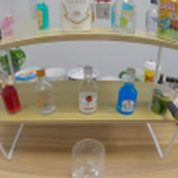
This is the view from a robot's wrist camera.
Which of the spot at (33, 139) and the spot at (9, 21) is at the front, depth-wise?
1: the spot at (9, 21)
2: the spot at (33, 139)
1
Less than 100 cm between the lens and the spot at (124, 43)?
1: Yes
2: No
2
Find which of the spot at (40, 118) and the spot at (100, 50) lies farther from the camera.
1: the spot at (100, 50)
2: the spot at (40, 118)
1
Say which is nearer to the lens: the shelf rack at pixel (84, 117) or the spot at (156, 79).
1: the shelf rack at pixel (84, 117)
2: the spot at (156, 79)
1
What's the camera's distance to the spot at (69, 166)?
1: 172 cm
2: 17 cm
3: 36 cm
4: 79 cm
3
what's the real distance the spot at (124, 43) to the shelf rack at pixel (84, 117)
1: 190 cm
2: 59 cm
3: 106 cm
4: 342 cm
1
